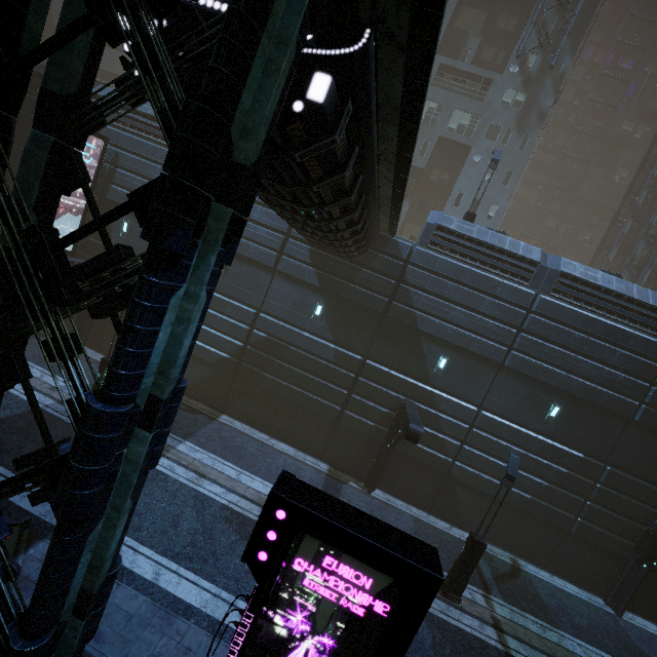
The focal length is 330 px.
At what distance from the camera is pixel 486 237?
1576 cm

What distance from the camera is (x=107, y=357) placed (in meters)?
13.3

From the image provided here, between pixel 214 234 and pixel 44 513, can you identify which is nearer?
pixel 214 234

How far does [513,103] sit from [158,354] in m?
35.1

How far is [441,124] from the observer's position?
28.3 meters

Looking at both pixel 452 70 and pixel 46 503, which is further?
pixel 452 70

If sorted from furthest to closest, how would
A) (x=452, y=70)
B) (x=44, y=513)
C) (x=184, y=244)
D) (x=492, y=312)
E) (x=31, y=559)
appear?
1. (x=452, y=70)
2. (x=492, y=312)
3. (x=44, y=513)
4. (x=31, y=559)
5. (x=184, y=244)

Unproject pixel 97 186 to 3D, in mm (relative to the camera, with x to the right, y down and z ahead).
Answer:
(-12695, -7797, 18016)

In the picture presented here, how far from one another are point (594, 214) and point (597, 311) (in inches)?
1865

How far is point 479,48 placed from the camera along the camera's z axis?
3142cm

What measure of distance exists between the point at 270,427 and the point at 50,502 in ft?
43.0

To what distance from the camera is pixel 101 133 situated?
58.3ft

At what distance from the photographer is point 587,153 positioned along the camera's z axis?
156 ft

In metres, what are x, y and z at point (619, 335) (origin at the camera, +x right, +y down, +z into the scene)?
(12.89, 0.30, 14.55)

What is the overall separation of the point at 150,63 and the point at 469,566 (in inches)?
599

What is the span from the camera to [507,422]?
15594 mm

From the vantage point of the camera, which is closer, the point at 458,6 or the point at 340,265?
the point at 340,265

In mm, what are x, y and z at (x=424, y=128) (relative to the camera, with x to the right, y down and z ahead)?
(8327, -17323, 28500)

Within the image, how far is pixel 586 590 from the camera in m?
15.6

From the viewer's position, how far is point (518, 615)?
12.4 m

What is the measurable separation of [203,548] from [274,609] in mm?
6952

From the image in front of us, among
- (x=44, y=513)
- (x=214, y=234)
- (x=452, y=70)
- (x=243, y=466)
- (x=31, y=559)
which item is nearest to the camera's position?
(x=214, y=234)

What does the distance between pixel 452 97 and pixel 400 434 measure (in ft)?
94.5
